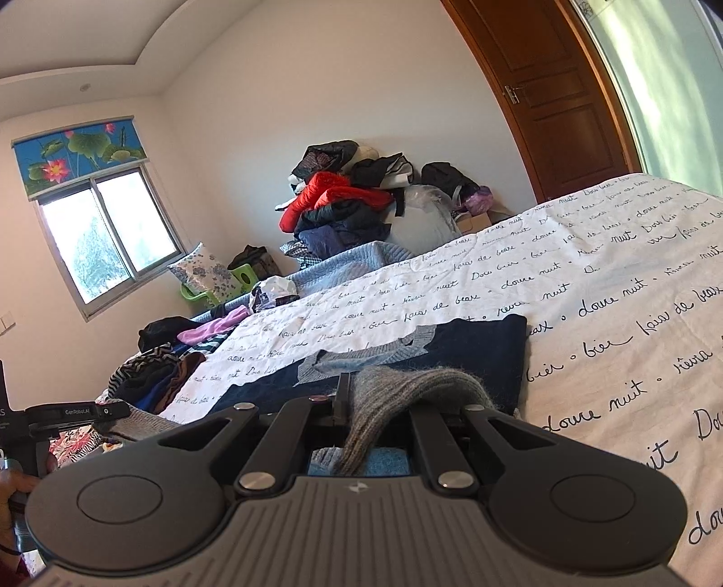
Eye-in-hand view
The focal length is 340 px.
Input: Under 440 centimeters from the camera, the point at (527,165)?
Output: yes
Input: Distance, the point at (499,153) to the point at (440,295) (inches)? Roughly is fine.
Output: approx 84 inches
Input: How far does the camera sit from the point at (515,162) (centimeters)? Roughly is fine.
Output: Depth: 212 centimeters.
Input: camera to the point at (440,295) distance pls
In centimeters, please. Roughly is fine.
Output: I'd estimate 52 centimeters.
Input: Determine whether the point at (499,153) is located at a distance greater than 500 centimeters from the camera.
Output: no
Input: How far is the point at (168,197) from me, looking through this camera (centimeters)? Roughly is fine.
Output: Approximately 260 centimeters.
